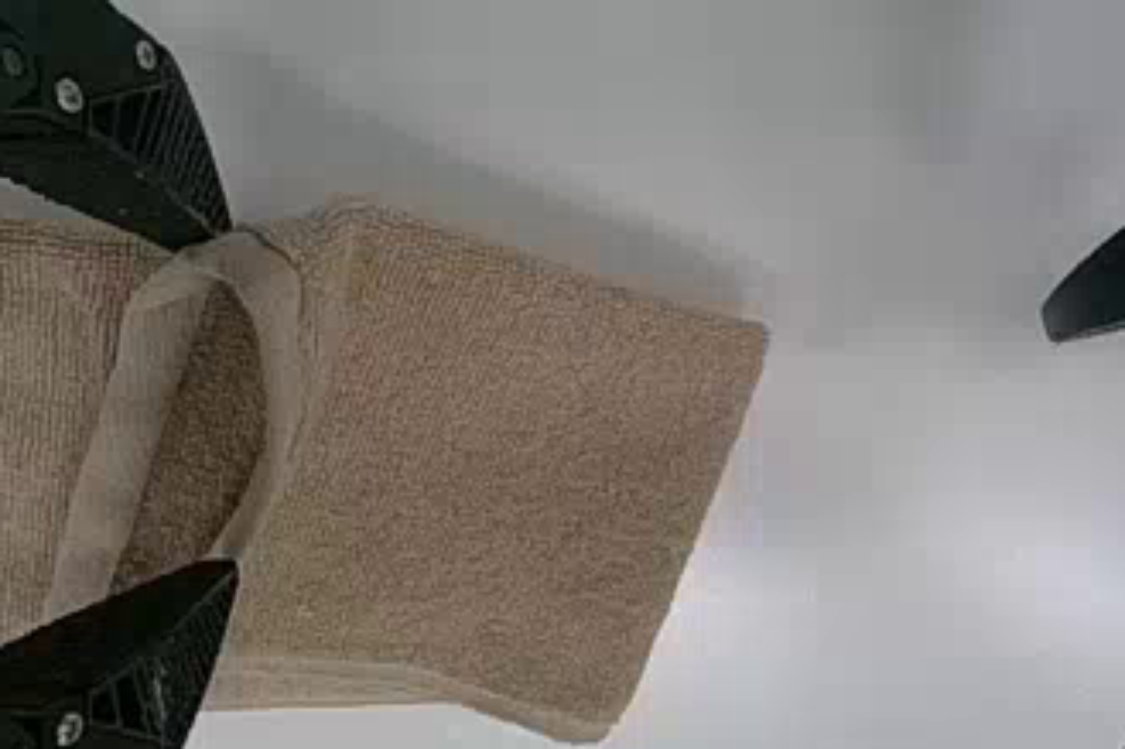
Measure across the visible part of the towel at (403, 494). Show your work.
Actual span ≈ 20.2 cm
Endpoints: (74, 392), (675, 580)
Span in pixels = √((675 − 74)² + (580 − 392)²) = 630 px
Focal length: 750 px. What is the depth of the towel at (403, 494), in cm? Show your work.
Distance from the camera = focal length × actual span / span in pixels = 750 × 20.2 / 630 = 24.0 cm
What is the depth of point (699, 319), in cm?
24.0
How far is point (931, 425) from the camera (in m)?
0.308
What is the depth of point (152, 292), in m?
0.194
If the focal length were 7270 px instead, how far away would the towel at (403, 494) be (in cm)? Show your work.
Distance from the camera = focal length × actual span / span in pixels = 7270 × 20.2 / 630 = 233.1 cm
